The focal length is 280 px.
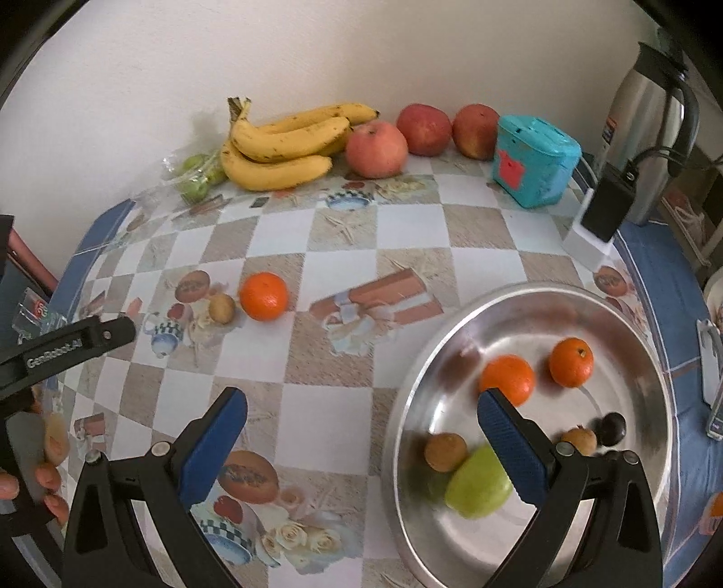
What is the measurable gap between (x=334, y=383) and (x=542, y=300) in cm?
16.4

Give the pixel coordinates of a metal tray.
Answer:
(580, 520)

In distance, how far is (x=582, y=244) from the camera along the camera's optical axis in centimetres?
19.9

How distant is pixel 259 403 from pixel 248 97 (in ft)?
1.439

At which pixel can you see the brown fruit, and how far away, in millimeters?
(222, 308), 216 millimeters

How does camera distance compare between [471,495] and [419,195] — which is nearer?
[471,495]

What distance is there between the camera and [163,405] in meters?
0.197

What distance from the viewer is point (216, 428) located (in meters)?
0.079

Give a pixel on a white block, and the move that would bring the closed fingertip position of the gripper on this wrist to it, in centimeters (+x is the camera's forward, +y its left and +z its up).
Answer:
(587, 245), offset (6.5, -21.7, 9.9)

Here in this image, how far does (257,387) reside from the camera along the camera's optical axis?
19.8 cm

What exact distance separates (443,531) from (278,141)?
1.307 feet

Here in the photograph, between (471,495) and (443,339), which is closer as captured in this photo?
(471,495)

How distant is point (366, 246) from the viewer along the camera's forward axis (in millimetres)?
248

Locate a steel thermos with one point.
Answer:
(645,135)

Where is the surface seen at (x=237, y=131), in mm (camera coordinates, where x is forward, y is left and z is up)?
(283, 162, 237)

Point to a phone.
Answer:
(711, 376)

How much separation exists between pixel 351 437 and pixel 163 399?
17.9 centimetres

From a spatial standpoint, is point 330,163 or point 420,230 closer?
point 420,230

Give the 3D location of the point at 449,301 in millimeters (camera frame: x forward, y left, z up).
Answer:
(209, -70, 7)

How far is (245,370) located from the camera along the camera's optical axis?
0.206 m

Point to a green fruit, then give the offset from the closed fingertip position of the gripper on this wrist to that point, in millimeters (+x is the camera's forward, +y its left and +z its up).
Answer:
(474,489), offset (-11, -60, -60)

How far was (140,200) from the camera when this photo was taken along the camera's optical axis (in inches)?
12.77

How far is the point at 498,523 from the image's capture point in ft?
0.410
